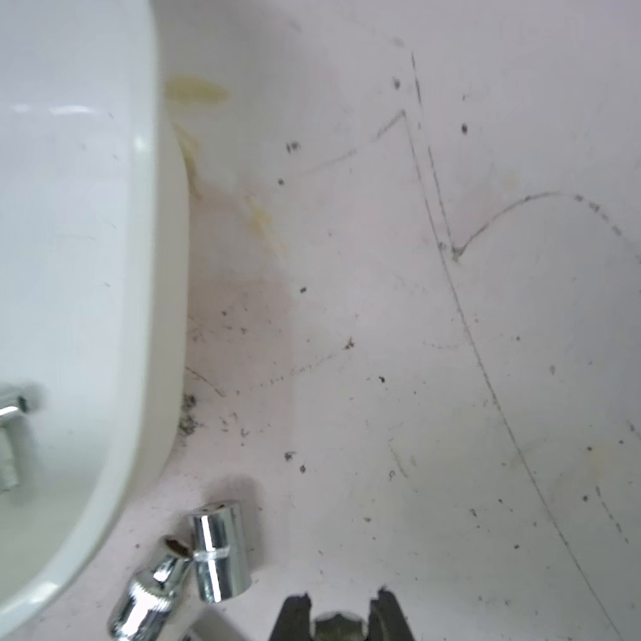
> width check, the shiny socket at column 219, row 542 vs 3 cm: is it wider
no
